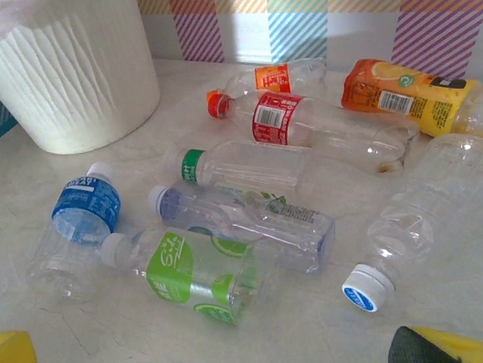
Looking at the image, is the green-labelled bottle seen at column 188, row 271 situated on the gripper's left or right? Answer in a sentence.
Measured against the claw, the green-labelled bottle seen at column 188, row 271 lies left.

What's the z-distance of the green-labelled bottle seen at column 188, row 271 from the camera? Answer in a sentence.
The depth of the green-labelled bottle seen at column 188, row 271 is 27.7 cm.

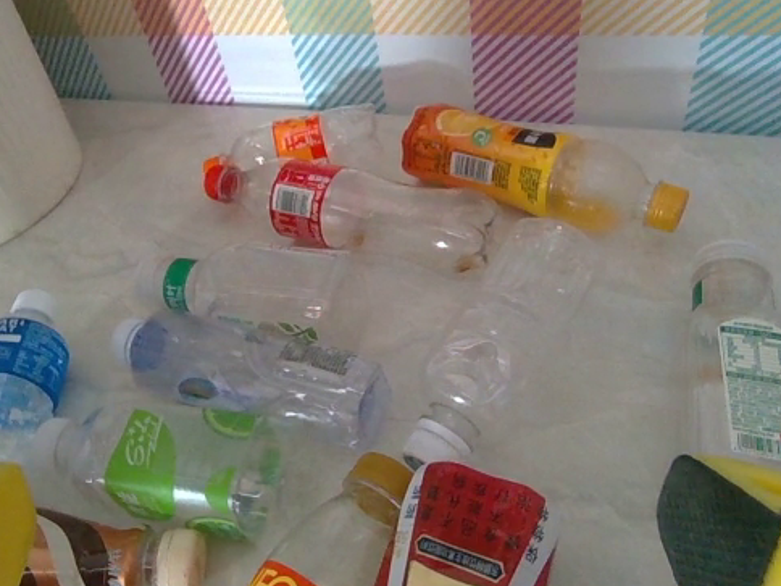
Looking at the image, is the red-label bottle seen at column 312, row 205 situated on the gripper's left or right? Answer in a sentence.
Measured against the claw, the red-label bottle seen at column 312, row 205 lies left.

What's the z-distance of the red-label bottle seen at column 312, row 205 from the camera? Answer in a sentence.
The depth of the red-label bottle seen at column 312, row 205 is 45.5 cm.

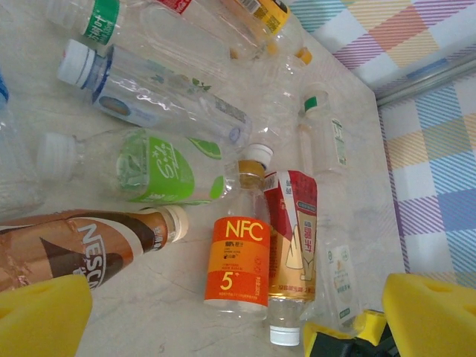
Looking at the image, is the red-and-gold bottle seen at column 294, row 230 situated on the gripper's left or right? Answer in a sentence.
Measured against the claw, the red-and-gold bottle seen at column 294, row 230 lies right.

What's the z-distance of the red-and-gold bottle seen at column 294, row 230 from the camera? Answer in a sentence.
The depth of the red-and-gold bottle seen at column 294, row 230 is 30.6 cm.

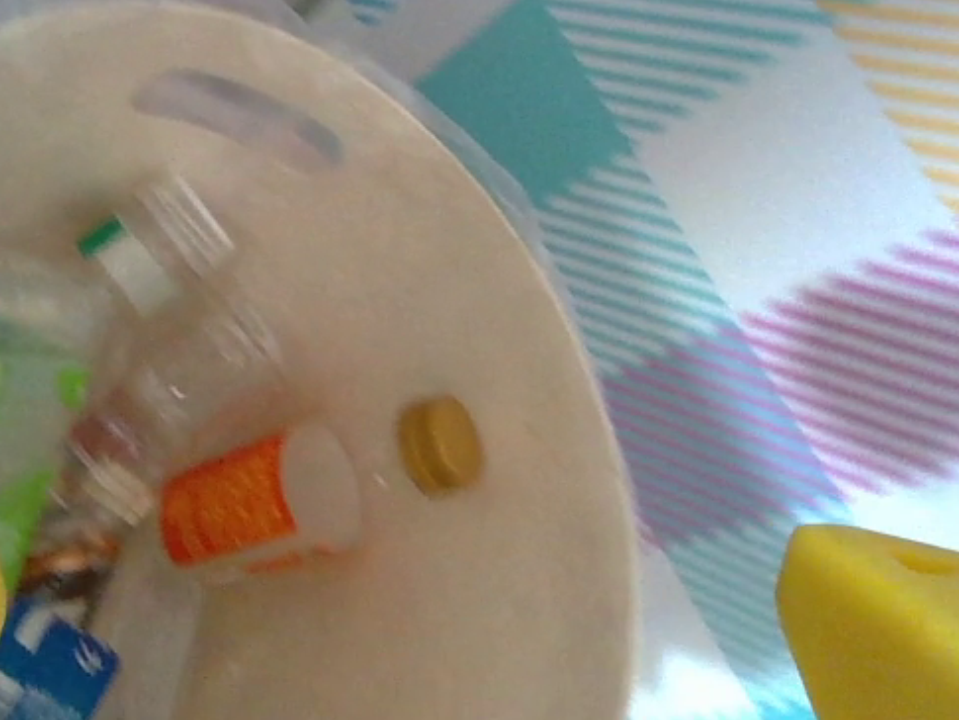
Looking at the image, is the bin seen at column 524, row 590 situated on the gripper's left or right? Answer in a sentence.
Measured against the claw, the bin seen at column 524, row 590 lies right.

What's the z-distance of the loose yellow cap seen at column 441, row 444 from the camera? Answer in a sentence.
The depth of the loose yellow cap seen at column 441, row 444 is 31.0 cm.

